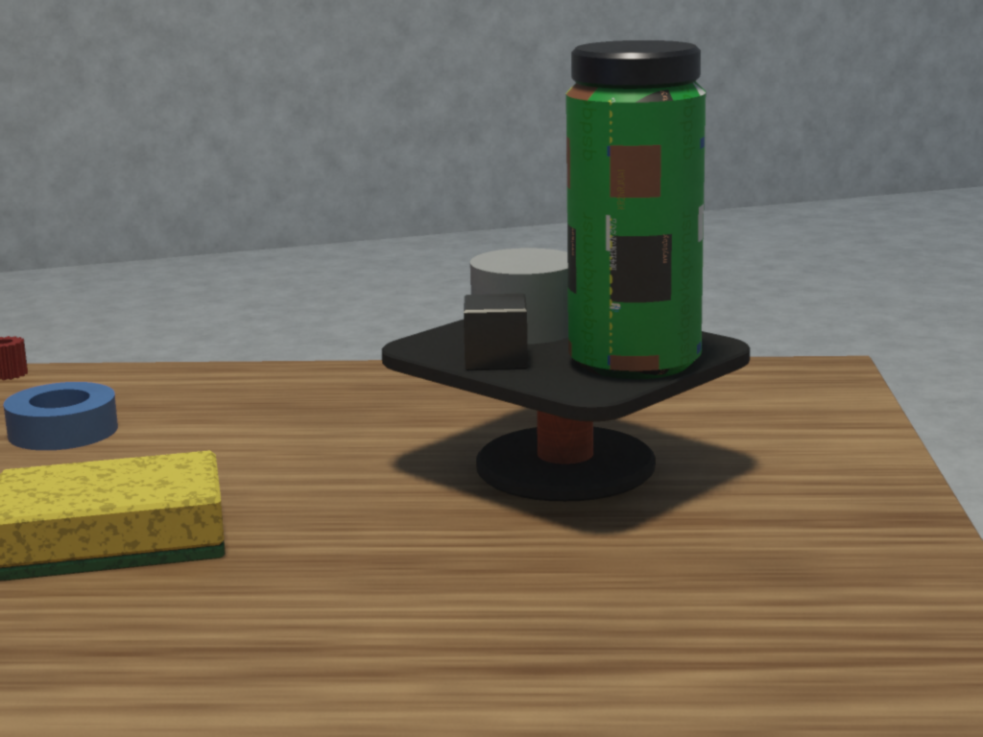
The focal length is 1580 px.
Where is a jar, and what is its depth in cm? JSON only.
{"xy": [635, 207], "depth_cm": 68.3}
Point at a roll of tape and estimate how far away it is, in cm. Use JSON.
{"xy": [60, 416], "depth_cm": 82.3}
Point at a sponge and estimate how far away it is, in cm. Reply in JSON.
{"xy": [109, 515], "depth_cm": 67.5}
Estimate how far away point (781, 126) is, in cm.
437.4
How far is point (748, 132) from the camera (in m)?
4.351
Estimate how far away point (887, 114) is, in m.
4.457
